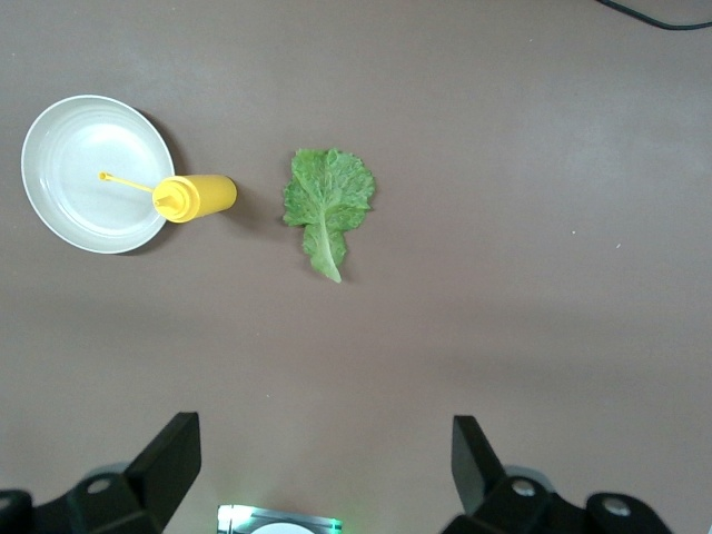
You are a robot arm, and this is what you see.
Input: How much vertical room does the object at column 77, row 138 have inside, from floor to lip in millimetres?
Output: 19 millimetres
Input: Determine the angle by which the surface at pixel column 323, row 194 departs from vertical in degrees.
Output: 79 degrees
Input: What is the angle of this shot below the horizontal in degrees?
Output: 78 degrees
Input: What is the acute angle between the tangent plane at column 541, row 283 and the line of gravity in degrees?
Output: 90 degrees
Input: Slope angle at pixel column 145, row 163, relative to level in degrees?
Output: 3 degrees
